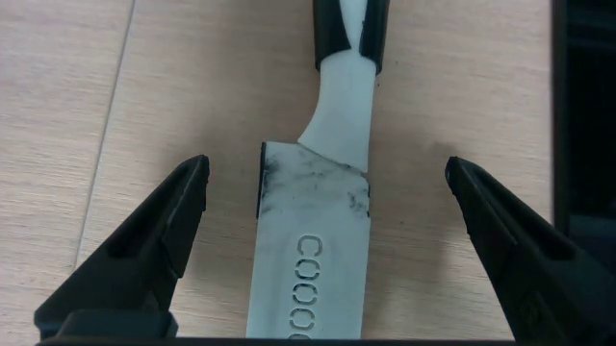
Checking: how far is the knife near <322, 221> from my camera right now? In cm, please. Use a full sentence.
The estimated depth of the knife near <322, 221> from the camera is 10.4cm.
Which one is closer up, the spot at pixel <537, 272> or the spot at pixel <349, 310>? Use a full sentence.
Comparing the spot at pixel <537, 272> with the spot at pixel <349, 310>, the nearer to the camera is the spot at pixel <537, 272>.
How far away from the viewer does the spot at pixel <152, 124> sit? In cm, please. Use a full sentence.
In this image, the depth of the spot at pixel <152, 124> is roughly 12.2cm.
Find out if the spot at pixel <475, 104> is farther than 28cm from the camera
nope
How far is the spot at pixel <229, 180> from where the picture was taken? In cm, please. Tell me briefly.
The spot at pixel <229, 180> is at a depth of 12.0cm.
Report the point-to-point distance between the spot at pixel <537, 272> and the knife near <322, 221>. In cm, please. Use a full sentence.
The Euclidean distance from the spot at pixel <537, 272> to the knife near <322, 221> measures 5.8cm.
